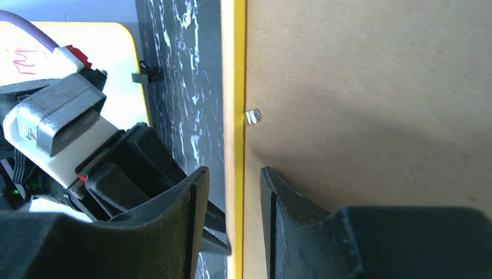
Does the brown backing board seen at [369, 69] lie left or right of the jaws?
right
